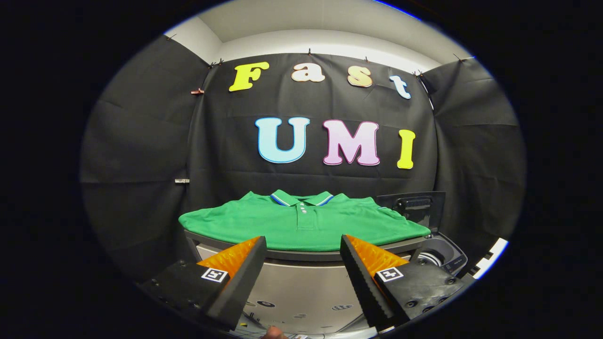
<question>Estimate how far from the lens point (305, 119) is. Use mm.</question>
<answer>887 millimeters</answer>
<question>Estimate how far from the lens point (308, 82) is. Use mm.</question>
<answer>865 millimeters</answer>
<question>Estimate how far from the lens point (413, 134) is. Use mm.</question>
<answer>884 millimeters</answer>
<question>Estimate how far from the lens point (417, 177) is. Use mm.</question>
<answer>899 millimeters</answer>
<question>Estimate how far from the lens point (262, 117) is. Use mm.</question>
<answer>878 millimeters</answer>
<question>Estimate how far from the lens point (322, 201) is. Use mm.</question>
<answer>391 millimeters</answer>
